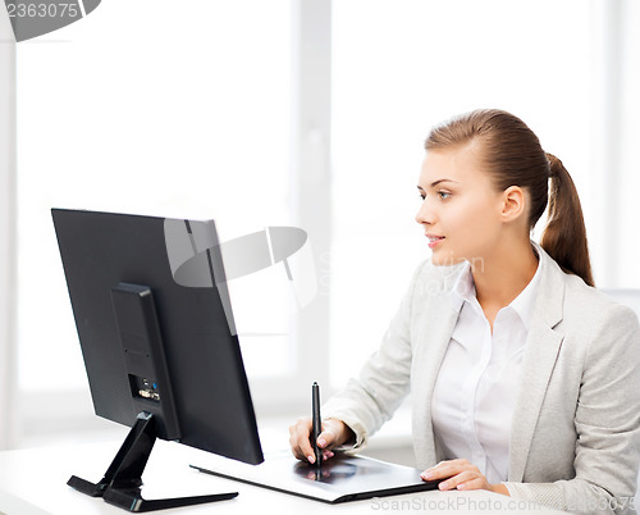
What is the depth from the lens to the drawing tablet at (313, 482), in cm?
268.8
